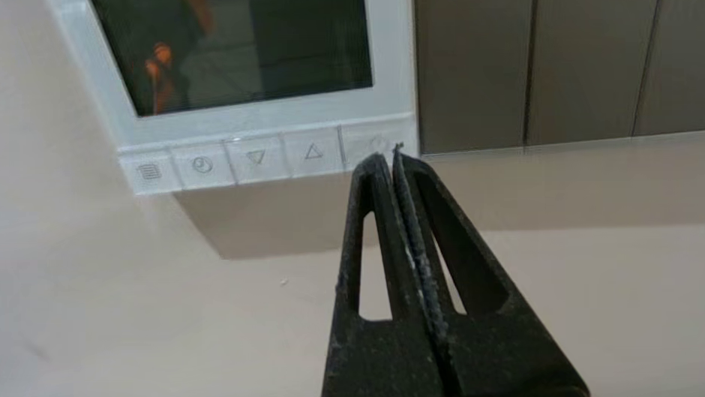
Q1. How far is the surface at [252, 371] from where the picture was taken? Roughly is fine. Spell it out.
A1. twenty-three centimetres

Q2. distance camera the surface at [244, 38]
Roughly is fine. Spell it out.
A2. twelve centimetres

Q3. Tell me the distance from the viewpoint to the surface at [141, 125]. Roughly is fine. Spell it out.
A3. thirteen centimetres

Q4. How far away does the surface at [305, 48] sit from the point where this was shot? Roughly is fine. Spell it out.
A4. twelve centimetres

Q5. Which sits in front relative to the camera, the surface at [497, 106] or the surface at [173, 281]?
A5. the surface at [497, 106]

